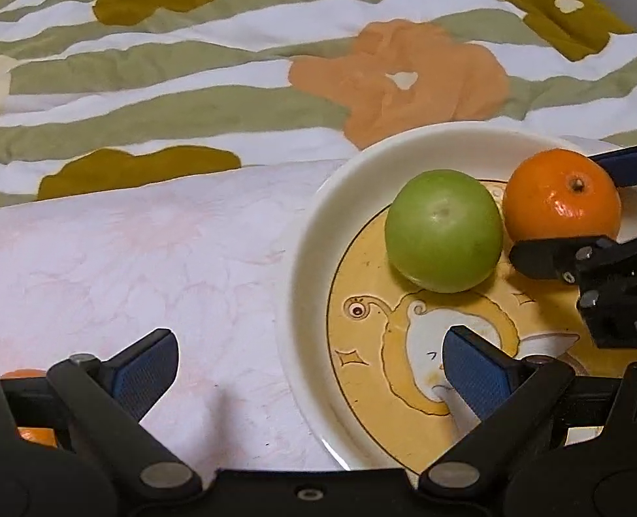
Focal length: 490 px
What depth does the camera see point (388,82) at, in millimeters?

573 mm.

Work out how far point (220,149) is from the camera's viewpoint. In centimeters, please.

52.7 cm.

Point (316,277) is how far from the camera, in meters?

0.211 m.

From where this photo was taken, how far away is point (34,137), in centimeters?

57.2 cm.

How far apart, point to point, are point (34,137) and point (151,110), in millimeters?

183 mm.

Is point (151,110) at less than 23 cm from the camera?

Nope.

